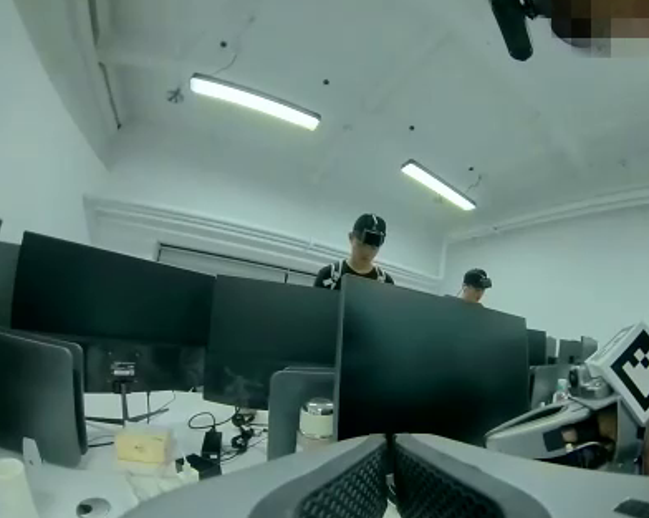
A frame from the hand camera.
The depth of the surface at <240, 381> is 66.0 centimetres.
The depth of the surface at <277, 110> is 225.0 centimetres.
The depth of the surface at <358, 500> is 6.2 centimetres.
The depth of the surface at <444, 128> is 264.9 centimetres.
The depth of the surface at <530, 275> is 272.1 centimetres.
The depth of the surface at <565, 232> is 242.6 centimetres.
